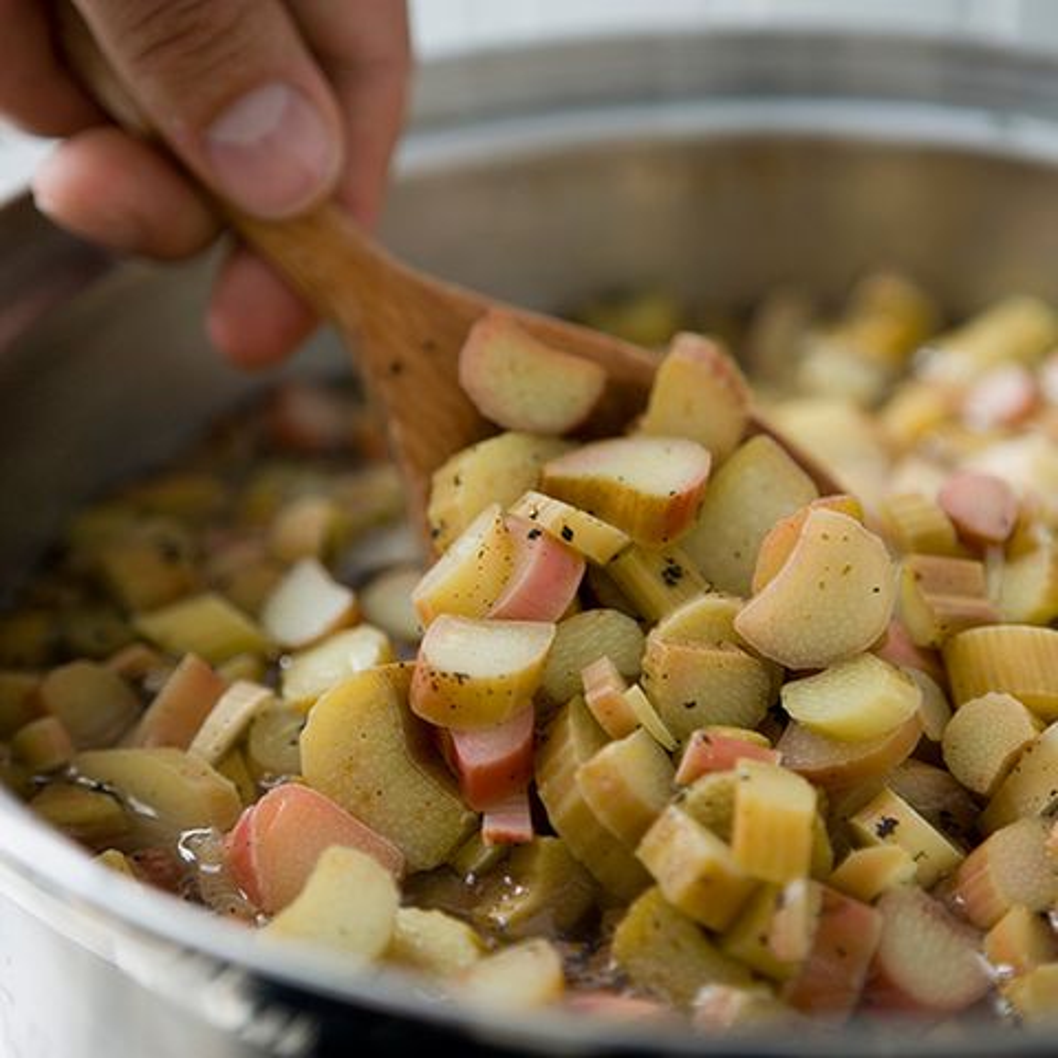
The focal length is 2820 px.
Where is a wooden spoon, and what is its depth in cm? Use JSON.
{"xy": [400, 316], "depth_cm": 43.9}
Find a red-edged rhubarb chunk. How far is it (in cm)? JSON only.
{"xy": [296, 843], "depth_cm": 36.2}
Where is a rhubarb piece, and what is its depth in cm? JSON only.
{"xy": [384, 761], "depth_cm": 37.4}
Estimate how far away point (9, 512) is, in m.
0.476
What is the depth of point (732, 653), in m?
0.375
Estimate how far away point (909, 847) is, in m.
0.364
